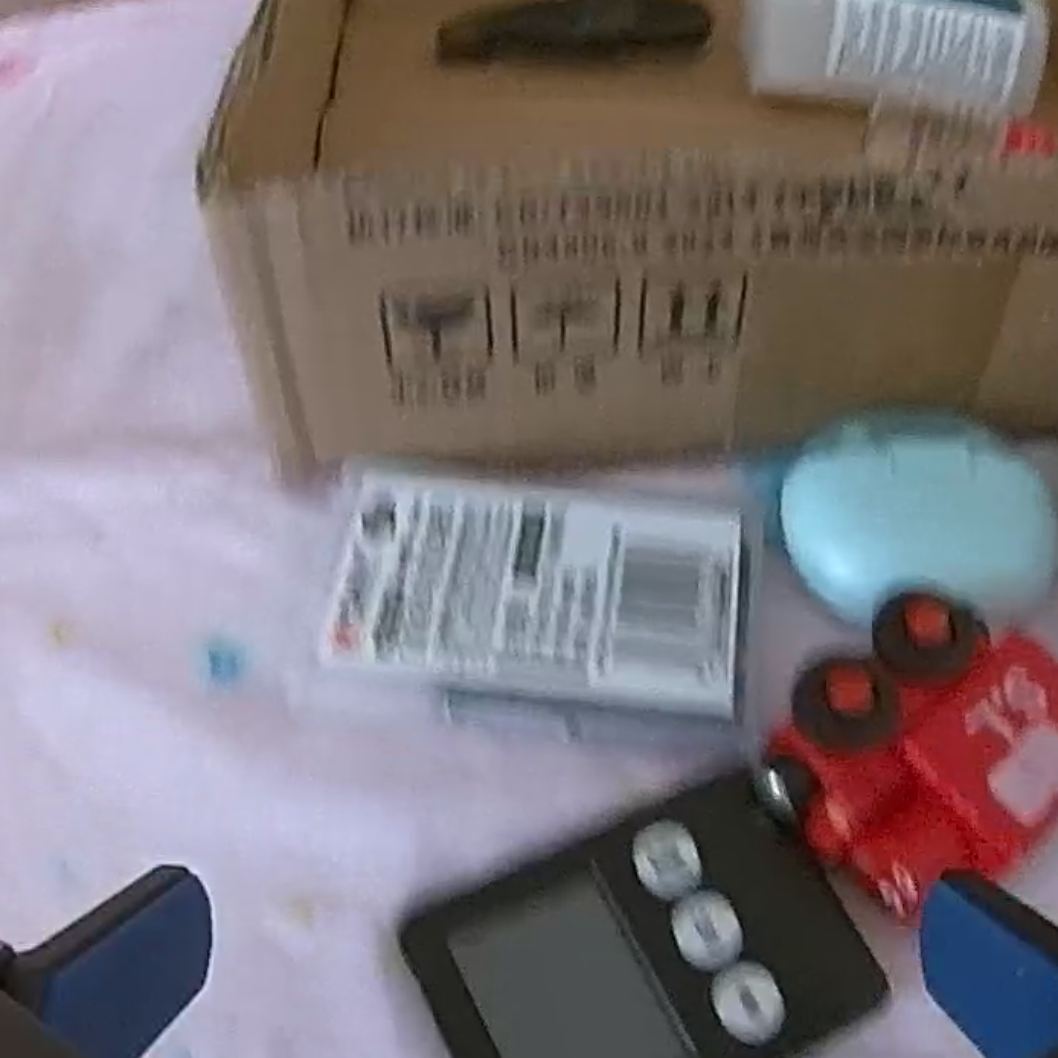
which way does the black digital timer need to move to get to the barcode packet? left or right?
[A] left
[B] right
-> [A]
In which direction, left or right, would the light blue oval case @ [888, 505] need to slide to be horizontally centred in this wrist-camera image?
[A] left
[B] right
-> [A]
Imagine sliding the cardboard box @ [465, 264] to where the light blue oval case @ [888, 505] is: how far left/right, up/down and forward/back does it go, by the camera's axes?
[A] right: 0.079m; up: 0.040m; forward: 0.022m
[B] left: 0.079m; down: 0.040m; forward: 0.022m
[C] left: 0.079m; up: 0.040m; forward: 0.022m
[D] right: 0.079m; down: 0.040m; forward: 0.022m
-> [D]
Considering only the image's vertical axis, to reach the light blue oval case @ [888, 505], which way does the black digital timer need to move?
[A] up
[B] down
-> [A]
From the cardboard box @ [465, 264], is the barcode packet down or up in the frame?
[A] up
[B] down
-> [B]
